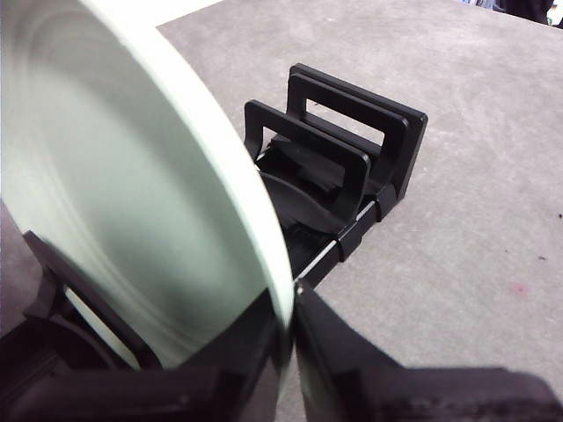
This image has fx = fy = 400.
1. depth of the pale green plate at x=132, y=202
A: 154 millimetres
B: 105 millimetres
A
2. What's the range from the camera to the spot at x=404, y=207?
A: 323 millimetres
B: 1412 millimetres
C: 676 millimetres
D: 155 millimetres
A
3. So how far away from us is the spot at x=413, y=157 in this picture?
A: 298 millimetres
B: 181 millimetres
A
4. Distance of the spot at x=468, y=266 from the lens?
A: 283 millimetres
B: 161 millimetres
A
